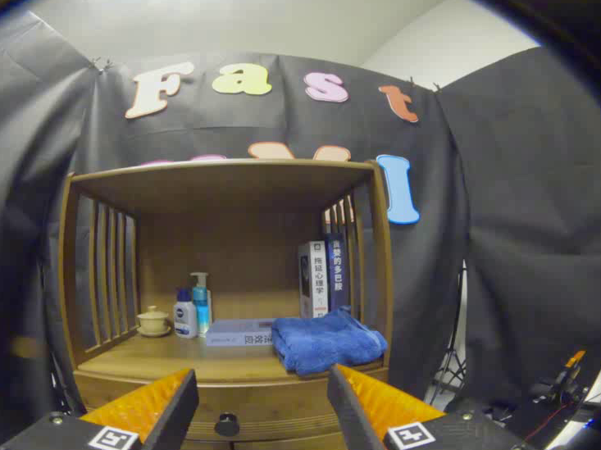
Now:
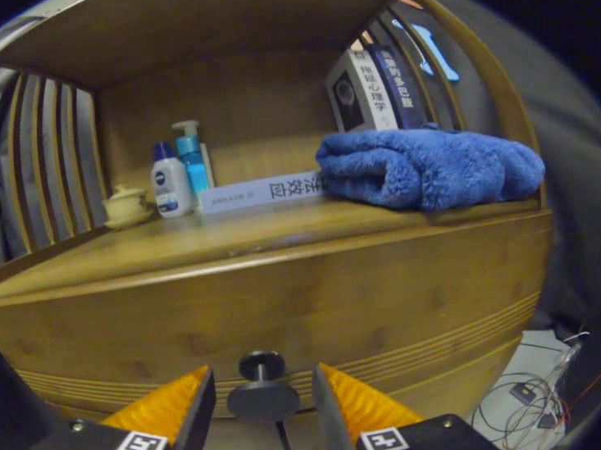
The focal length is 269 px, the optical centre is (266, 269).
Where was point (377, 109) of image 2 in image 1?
[317, 292]
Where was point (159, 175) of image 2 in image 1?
[179, 311]
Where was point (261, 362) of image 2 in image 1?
[227, 417]
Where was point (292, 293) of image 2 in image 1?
[241, 397]
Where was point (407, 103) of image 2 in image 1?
[338, 287]
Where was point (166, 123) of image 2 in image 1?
[186, 262]
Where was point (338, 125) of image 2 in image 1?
[299, 289]
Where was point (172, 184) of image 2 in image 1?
[187, 319]
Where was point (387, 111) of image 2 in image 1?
[323, 293]
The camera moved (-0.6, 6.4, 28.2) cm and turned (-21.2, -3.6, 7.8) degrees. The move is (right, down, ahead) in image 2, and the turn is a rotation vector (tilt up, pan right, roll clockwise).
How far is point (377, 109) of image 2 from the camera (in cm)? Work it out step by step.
In image 1: (317, 292)
Lens distortion: too large to triangulate
Depth by eye ≈ 26.8 cm
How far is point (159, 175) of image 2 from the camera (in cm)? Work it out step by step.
In image 1: (179, 311)
Lens distortion: too large to triangulate
Depth by eye ≈ 36.6 cm
